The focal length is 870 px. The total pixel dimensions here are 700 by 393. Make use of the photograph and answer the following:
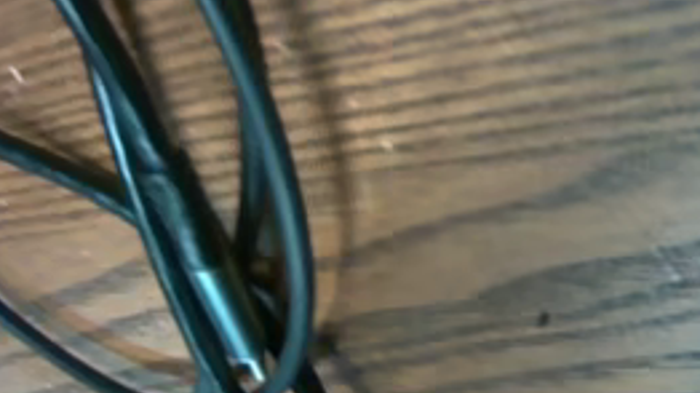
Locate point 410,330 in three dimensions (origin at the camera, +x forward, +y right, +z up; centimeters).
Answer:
(14.2, 1.0, -2.2)

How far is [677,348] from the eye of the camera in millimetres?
115

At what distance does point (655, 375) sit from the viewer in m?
0.119

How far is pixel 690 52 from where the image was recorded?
0.097 metres

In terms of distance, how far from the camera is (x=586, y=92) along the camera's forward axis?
10.7 cm

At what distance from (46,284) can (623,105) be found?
0.441ft

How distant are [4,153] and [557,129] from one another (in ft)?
0.353

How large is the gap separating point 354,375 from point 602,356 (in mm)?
49

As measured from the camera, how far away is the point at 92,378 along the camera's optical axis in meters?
0.198

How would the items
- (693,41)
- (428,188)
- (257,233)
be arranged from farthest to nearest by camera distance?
(257,233), (428,188), (693,41)

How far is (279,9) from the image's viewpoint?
127 mm

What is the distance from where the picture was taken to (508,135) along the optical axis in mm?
115

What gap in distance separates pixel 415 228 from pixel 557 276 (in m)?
0.023

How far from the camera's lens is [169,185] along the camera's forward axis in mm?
143

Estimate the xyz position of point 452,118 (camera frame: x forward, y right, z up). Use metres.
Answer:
(0.119, 0.014, 0.010)

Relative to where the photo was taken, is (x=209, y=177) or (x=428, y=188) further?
(x=209, y=177)

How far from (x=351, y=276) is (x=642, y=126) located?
0.057m

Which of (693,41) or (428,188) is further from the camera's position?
(428,188)

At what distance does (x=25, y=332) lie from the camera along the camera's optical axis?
0.202m

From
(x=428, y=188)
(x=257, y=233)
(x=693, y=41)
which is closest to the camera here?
(x=693, y=41)

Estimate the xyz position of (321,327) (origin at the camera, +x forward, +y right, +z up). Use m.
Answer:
(0.152, -0.004, -0.023)
